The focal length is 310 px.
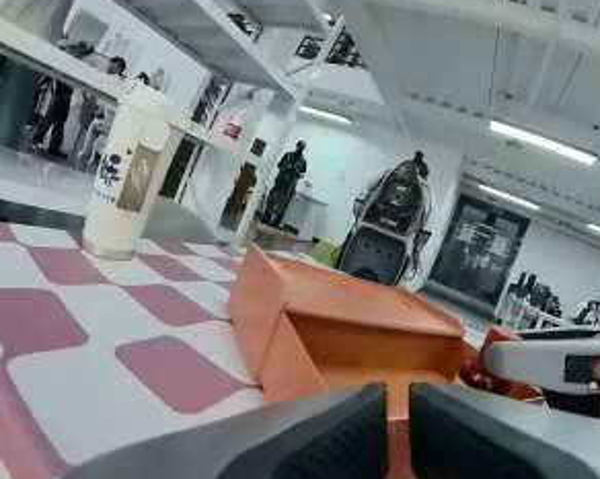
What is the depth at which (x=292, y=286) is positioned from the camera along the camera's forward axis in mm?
292

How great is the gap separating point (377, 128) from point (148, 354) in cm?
503.4

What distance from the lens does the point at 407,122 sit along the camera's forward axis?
431.8cm

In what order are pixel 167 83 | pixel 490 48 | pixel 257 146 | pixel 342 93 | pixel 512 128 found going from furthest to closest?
pixel 257 146 → pixel 342 93 → pixel 167 83 → pixel 512 128 → pixel 490 48

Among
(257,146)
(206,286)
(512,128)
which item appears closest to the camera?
(206,286)

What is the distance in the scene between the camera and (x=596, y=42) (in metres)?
1.250

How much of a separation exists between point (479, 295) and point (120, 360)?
5.091 metres

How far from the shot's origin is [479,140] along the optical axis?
148.00 inches

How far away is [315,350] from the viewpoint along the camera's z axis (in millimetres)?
274

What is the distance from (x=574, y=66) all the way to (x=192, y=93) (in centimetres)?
402.3

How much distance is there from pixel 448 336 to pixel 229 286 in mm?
298

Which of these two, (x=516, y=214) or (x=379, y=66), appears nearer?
(x=379, y=66)

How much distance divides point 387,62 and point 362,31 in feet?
2.314

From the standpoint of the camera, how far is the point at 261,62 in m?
1.380

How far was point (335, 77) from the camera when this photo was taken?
4.428 metres

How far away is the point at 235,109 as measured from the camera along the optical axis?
70.05 inches

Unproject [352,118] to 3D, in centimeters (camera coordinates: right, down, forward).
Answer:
(80.0, -201.8, 491.4)

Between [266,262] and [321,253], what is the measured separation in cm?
183.0

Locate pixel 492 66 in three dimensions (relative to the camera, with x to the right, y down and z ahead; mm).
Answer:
(1784, -1740, 2398)

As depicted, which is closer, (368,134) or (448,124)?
(448,124)

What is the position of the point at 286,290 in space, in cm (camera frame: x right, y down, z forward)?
(-1.1, 4.0, 24.5)

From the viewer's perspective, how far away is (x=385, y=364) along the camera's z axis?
0.310 m
